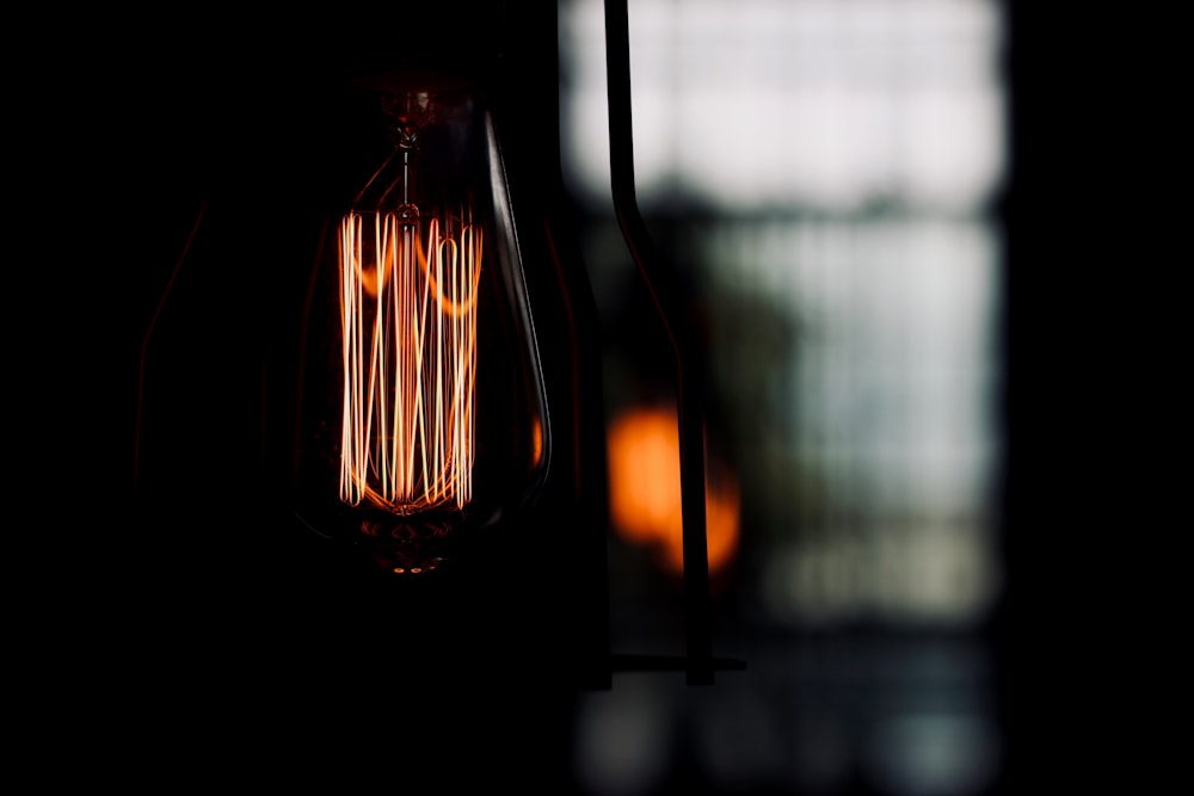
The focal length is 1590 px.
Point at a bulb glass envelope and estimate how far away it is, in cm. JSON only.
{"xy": [422, 341], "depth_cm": 36.4}
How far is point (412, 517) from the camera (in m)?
0.365
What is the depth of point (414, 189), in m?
0.368
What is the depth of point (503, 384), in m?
0.362
